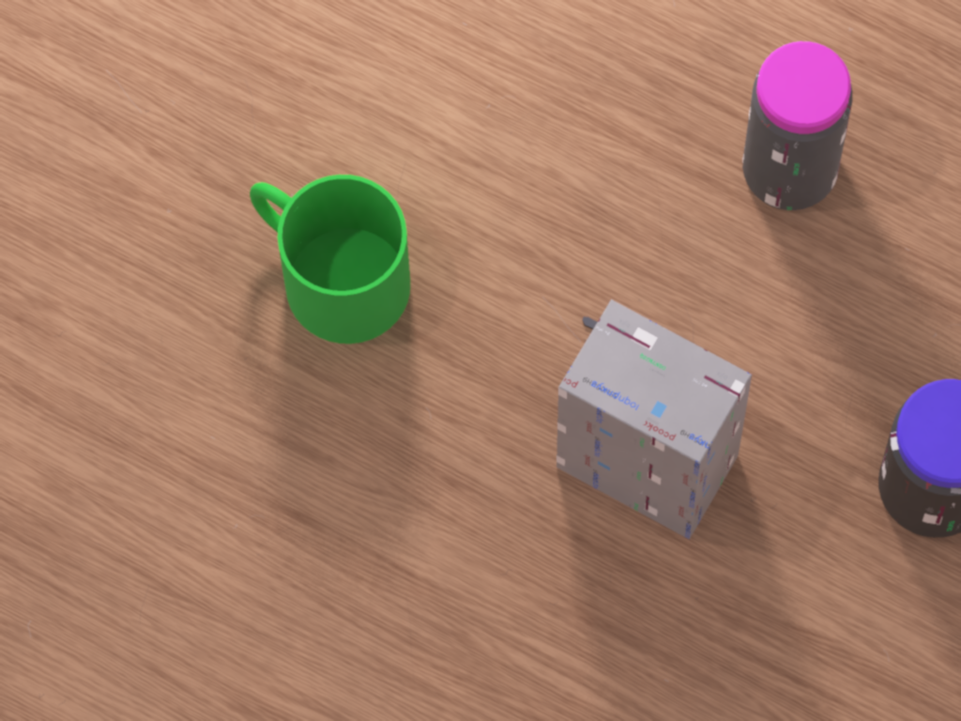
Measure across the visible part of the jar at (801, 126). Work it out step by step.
Actual span ≈ 6.4 cm
Edges: (749, 116), (844, 135)
Span in pixels = √((844 - 749)² + (135 - 116)²) = 97 px
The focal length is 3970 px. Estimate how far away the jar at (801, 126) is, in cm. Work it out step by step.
Distance from the camera = focal length · actual span / span in pixels = 3970 · 6.4 / 97 = 261.9 cm
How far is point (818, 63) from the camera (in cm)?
257.0
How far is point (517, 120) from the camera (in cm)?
272.0
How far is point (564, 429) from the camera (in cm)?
255.3
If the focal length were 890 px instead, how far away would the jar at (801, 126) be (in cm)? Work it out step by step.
Distance from the camera = focal length · actual span / span in pixels = 890 · 6.4 / 97 = 58.7 cm
